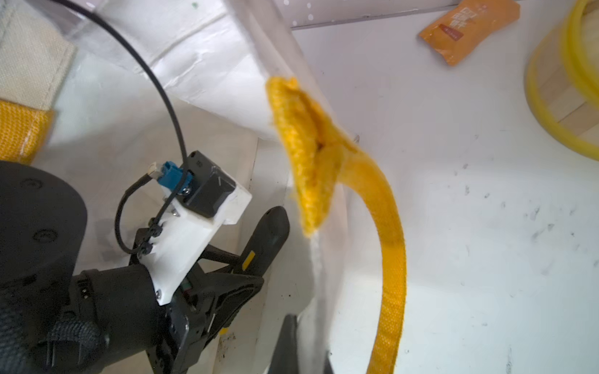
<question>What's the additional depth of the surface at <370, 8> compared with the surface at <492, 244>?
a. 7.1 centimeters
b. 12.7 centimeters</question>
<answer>b</answer>
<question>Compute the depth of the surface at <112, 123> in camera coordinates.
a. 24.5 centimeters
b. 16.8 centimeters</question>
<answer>b</answer>
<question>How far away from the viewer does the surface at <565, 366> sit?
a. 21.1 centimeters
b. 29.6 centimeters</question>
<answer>a</answer>
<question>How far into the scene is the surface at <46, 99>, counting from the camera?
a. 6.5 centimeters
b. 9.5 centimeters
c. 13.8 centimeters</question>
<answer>c</answer>
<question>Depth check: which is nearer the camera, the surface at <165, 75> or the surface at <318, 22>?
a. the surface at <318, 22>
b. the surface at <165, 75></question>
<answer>b</answer>
